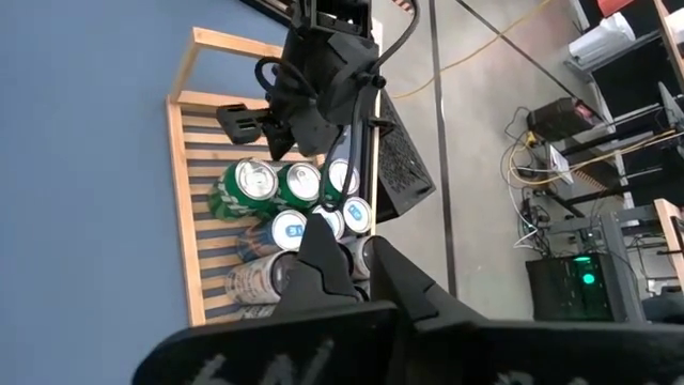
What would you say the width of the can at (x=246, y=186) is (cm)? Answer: 6.4cm wide.
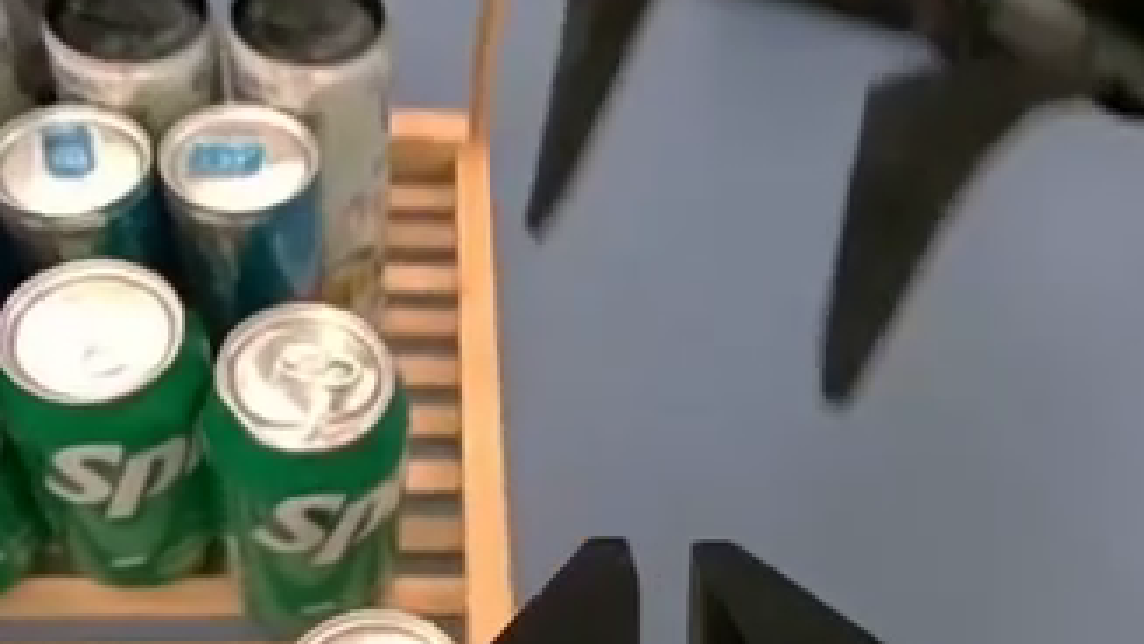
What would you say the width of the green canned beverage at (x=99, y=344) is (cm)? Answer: 5.3cm wide.
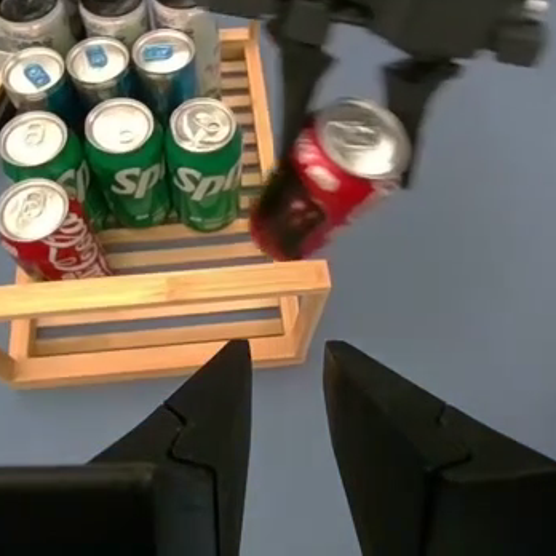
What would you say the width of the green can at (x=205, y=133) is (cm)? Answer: 5.9cm wide.
